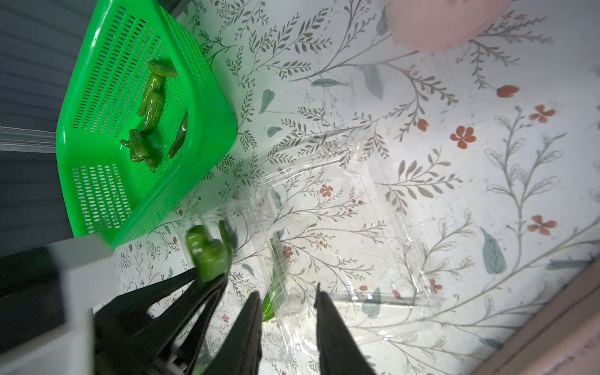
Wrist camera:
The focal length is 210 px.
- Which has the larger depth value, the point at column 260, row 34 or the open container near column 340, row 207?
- the point at column 260, row 34
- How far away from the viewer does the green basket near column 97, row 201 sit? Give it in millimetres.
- 399 millimetres
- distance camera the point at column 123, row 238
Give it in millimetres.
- 302 millimetres
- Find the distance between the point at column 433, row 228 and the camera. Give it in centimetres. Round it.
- 19 centimetres
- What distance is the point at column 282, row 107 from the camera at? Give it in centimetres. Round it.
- 26 centimetres
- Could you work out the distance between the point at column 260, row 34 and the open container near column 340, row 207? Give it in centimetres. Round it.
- 23 centimetres
